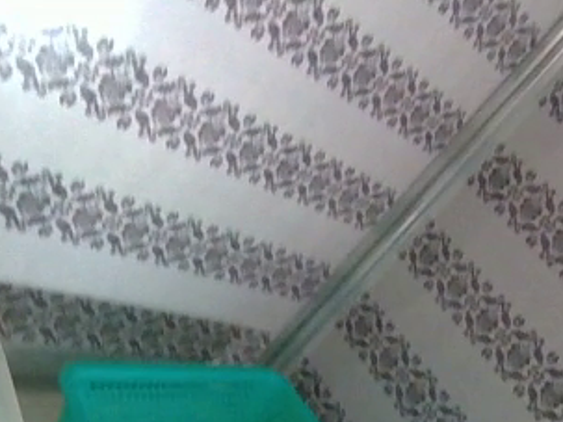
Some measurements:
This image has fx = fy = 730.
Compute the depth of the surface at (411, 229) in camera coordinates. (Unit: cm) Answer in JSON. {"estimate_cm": 95.9}
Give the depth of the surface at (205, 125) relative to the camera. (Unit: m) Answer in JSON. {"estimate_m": 0.727}
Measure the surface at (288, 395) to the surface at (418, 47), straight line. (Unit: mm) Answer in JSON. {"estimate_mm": 452}
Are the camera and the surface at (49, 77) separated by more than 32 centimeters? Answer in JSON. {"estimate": true}
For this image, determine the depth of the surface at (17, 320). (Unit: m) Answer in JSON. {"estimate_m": 0.774}
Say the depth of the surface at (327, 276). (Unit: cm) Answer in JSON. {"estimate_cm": 100.2}
